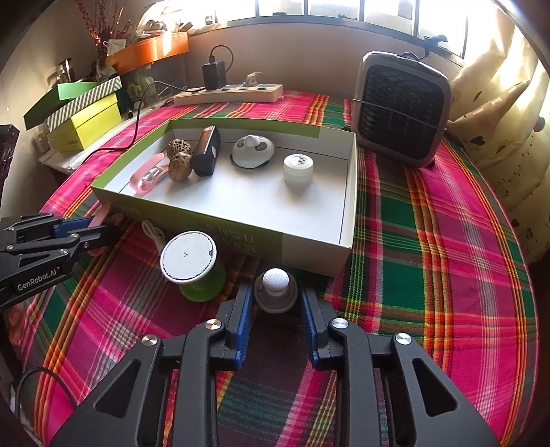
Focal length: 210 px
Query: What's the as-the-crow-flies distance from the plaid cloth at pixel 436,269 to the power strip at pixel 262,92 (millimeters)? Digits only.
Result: 400
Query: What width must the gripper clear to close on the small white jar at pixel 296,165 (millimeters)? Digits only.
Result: 26
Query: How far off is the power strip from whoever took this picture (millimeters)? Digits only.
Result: 348
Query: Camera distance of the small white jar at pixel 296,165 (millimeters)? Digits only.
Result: 177
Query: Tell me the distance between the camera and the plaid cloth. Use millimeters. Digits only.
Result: 130
